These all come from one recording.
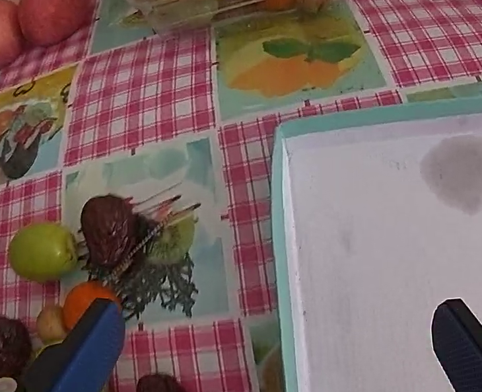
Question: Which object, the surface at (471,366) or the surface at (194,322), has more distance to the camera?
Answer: The surface at (194,322).

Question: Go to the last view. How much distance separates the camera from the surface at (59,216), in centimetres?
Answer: 27.1 cm.

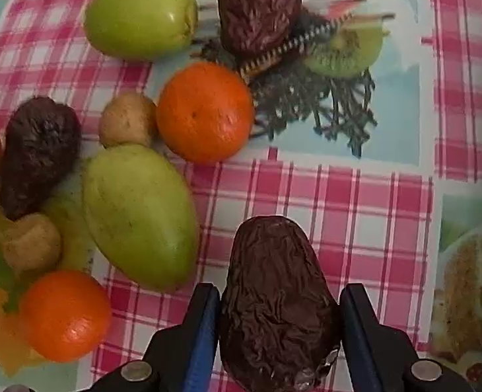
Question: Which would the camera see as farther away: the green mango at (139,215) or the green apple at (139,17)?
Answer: The green apple.

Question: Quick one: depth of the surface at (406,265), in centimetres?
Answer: 13.3 cm.

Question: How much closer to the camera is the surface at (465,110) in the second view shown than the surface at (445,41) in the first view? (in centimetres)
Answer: 11.4 cm.

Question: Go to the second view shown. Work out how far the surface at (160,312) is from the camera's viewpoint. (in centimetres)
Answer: 14.7 cm.

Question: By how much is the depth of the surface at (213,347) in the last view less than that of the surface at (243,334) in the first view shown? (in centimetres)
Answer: 10.5 cm.

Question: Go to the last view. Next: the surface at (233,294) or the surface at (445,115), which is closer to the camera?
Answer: The surface at (233,294).

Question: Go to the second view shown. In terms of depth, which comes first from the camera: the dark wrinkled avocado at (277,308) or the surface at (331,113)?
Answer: The dark wrinkled avocado at (277,308).

